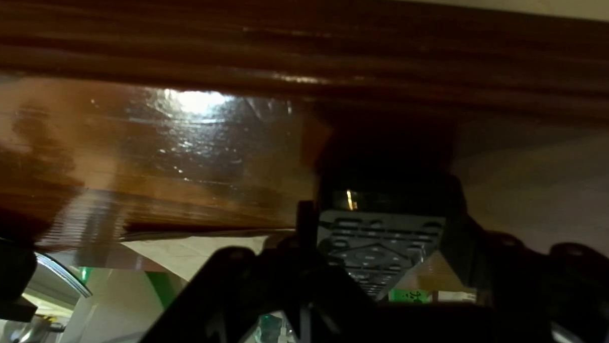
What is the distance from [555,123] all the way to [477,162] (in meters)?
0.031

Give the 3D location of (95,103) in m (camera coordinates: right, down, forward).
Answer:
(-0.073, -0.024, 0.130)

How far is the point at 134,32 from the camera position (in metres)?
0.116

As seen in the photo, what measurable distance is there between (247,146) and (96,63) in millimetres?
57

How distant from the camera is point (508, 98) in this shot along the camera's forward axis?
0.120m

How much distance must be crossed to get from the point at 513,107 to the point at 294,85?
0.239ft

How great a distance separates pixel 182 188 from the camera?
0.606 ft

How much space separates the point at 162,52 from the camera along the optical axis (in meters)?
0.117

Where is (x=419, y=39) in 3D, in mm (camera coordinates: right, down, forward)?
(37, -42, 117)

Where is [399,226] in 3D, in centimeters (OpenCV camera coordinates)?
(3.6, 2.0, 13.7)

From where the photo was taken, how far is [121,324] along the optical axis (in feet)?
1.502

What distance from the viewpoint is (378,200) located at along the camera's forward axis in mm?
131

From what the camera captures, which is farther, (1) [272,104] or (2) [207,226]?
(2) [207,226]

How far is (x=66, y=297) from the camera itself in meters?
1.514

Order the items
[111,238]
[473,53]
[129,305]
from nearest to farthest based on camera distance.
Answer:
[473,53], [111,238], [129,305]

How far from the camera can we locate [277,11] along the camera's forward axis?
0.383 feet

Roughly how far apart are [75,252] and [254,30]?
270 mm

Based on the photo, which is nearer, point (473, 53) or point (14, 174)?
point (473, 53)

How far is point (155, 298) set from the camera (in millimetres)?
458

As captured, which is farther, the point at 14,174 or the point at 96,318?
the point at 96,318

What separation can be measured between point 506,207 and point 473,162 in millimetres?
51

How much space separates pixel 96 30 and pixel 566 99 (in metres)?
0.152

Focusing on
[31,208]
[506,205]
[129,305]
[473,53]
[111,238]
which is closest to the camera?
[473,53]
